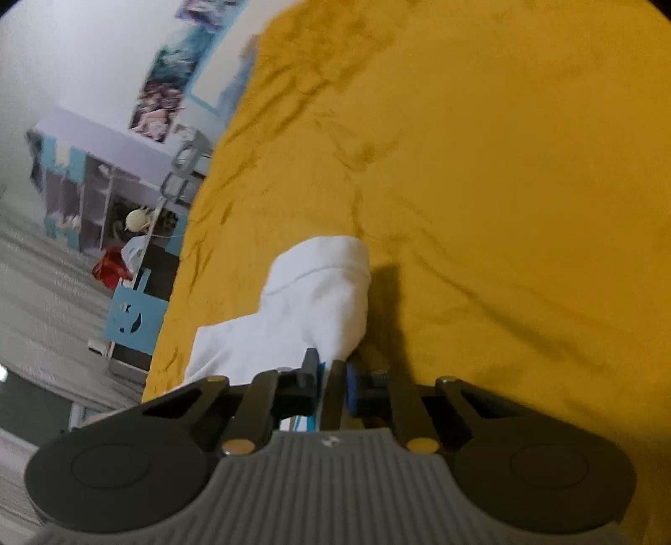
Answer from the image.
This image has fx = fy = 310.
(1) what is distance between the spot at x=328, y=230 and the spot at x=154, y=369
Measure in m. Digits only.
Solution: 0.698
(2) what is distance between the spot at x=94, y=407 and the spot at x=373, y=75
Measure in m. Digits only.
Solution: 2.831
(3) what is distance between the spot at x=156, y=276 and the spot at x=458, y=176
Measure in m. Digits only.
Solution: 2.366
(4) Need to know how much deeper the spot at x=156, y=276 is than the spot at x=328, y=230. Measure in m. Digits only.
Solution: 1.795
(5) farther from camera: the spot at x=154, y=369 or the spot at x=458, y=176?
Solution: spot at x=154, y=369
(6) Of the spot at x=81, y=313 and the spot at x=373, y=75, which has the smaller depth?
Solution: spot at x=373, y=75
(7) what depth is the spot at x=94, y=407 at
Measure in m. Digits only.
Solution: 1.872
